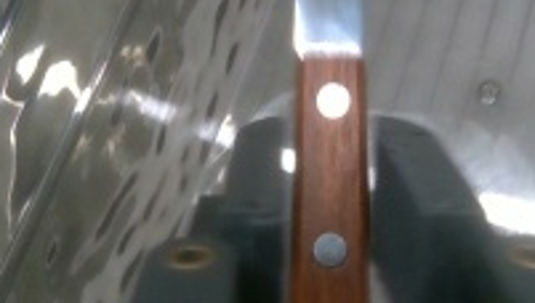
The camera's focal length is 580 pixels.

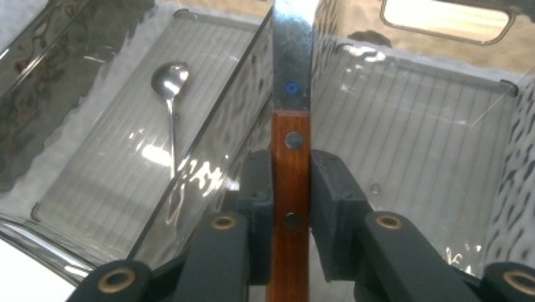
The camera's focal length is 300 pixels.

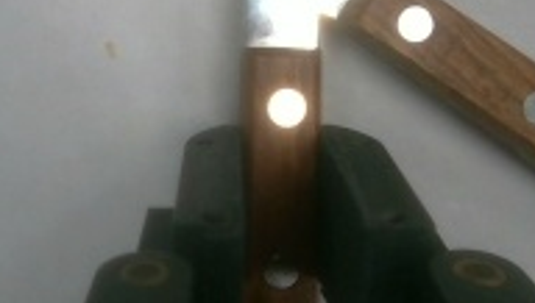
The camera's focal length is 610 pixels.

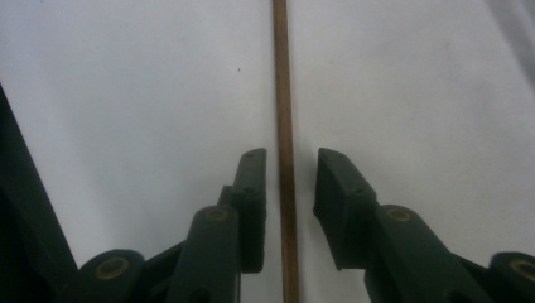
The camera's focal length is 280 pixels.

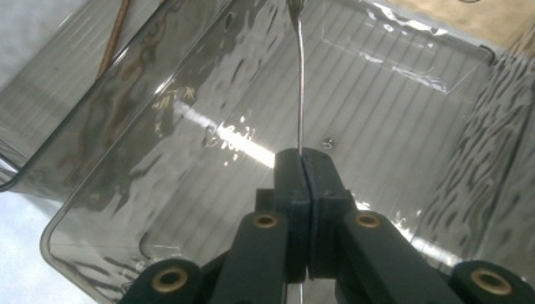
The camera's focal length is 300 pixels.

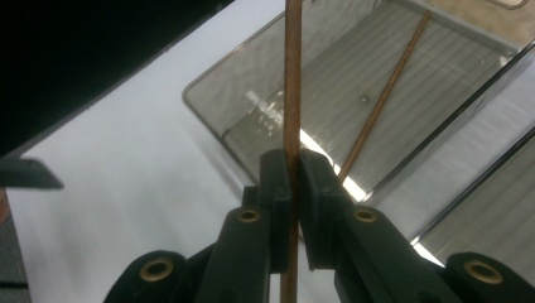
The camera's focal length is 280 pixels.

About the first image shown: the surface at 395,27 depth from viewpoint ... 0.183 meters
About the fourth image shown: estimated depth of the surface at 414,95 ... 0.116 meters
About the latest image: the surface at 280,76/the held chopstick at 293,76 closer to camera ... The held chopstick at 293,76
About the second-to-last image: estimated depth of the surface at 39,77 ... 0.250 meters
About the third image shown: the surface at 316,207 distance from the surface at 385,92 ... 0.037 meters
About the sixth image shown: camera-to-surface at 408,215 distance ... 0.211 meters
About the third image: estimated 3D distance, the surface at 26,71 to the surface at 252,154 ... 0.047 meters
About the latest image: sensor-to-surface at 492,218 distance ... 0.196 meters
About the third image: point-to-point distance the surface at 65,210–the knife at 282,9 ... 0.056 meters
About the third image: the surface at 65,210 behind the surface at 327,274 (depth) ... 0.025 meters
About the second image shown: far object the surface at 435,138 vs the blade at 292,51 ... The surface at 435,138
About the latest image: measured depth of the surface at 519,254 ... 0.185 meters
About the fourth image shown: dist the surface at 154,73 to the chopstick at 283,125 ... 0.063 meters
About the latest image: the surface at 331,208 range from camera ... 0.070 meters
